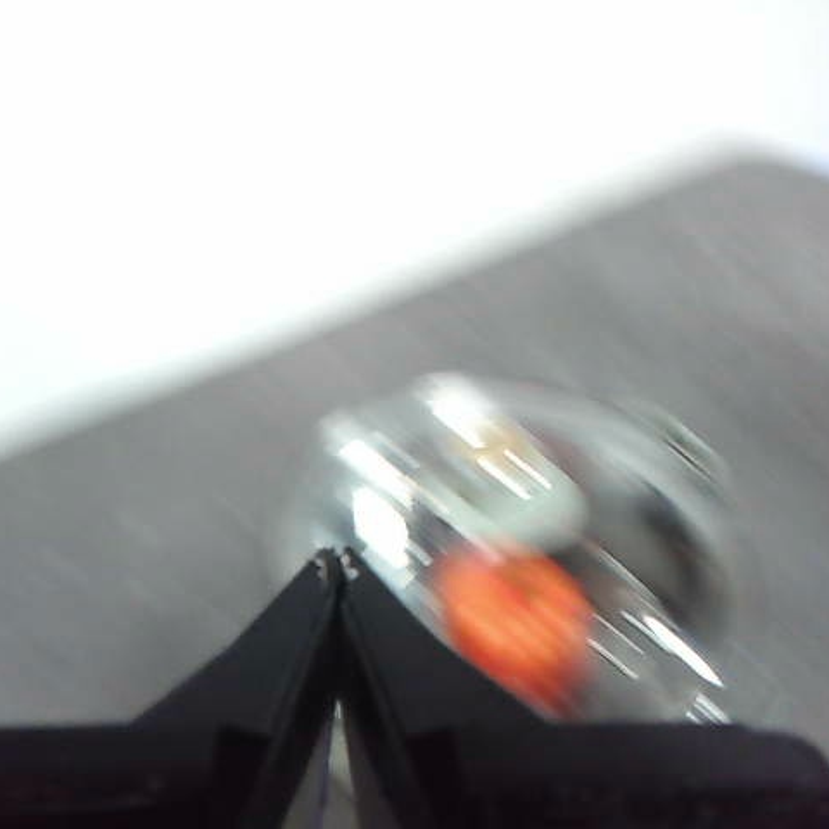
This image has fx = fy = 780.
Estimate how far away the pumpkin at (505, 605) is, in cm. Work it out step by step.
Actual span: about 10.1 cm
Opposite edges: (444, 556), (584, 668)
Span in pixels = sqrt((584 - 444)^2 + (668 - 556)^2) = 179 px
Distance = focal length * actual span / span in pixels = 780 * 10.1 / 179 = 44.0 cm
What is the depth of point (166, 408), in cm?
83.3
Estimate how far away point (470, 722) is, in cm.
7.8
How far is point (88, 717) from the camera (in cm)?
53.8
